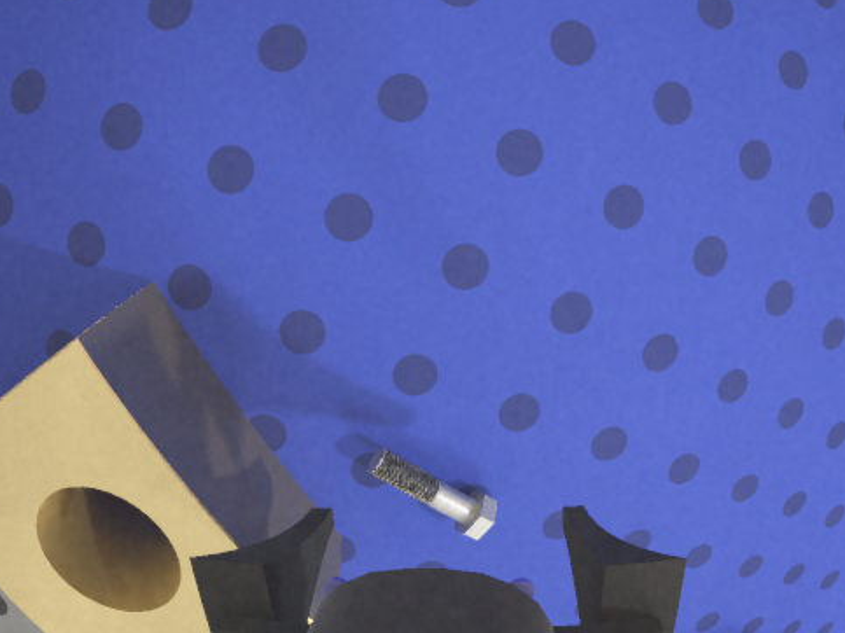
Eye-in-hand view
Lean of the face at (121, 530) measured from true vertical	0°
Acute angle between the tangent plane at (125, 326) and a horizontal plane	90°
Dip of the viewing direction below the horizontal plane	72°
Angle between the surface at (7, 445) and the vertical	90°
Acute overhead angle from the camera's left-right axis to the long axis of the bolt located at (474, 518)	37°
